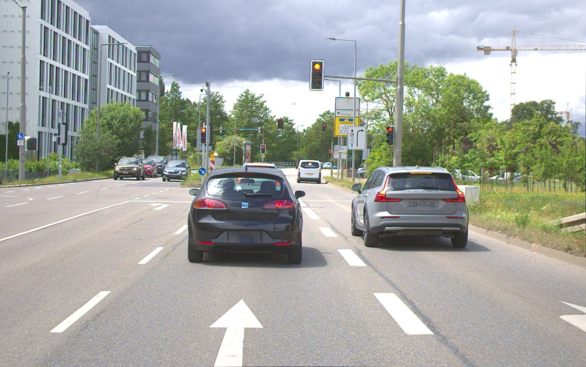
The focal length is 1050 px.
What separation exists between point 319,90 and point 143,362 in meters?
39.7

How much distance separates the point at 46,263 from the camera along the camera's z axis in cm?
1534

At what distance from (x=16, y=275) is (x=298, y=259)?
4.07 m

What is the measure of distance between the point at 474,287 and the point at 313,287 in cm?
202

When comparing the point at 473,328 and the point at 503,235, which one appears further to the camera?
the point at 503,235

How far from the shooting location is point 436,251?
18422 mm

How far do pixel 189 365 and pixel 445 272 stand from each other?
7.75m

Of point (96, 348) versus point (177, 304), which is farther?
point (177, 304)

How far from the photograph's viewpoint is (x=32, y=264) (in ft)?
50.1

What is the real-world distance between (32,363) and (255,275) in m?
6.50

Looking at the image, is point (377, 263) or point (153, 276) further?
point (377, 263)

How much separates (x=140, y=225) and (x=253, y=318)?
14.1m

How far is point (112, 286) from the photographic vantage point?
42.2 ft

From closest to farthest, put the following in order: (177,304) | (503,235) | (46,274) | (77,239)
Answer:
(177,304) < (46,274) < (77,239) < (503,235)

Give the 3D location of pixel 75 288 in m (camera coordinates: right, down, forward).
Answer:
(-2.60, 1.30, 12.59)

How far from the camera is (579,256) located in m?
16.2

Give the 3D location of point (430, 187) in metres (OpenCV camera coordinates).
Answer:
(2.41, 0.14, 18.02)

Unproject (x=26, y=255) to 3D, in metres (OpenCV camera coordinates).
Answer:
(-4.19, 1.19, 16.55)

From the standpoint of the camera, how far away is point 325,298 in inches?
470

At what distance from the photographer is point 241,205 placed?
49.0ft

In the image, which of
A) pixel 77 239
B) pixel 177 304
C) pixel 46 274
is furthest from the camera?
pixel 77 239

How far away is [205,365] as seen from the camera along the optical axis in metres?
7.96

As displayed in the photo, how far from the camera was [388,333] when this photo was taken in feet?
31.1
